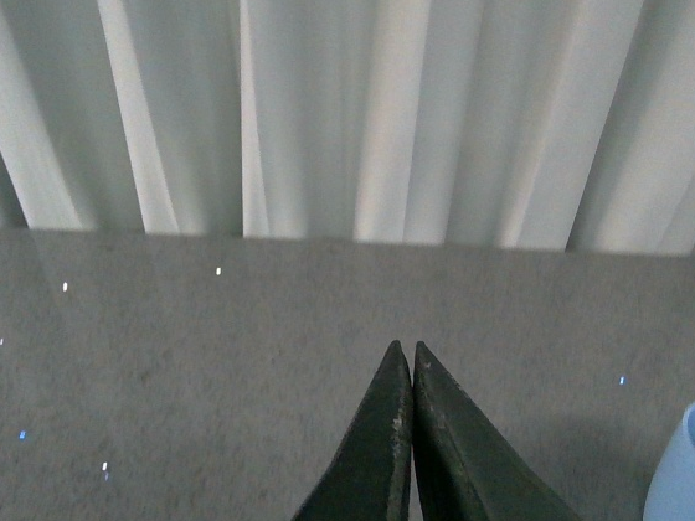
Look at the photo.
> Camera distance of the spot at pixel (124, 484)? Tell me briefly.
It's 36.1 cm away.
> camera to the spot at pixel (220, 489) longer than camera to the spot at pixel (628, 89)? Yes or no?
no
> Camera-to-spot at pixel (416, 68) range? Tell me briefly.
It's roughly 52.9 cm from the lens.
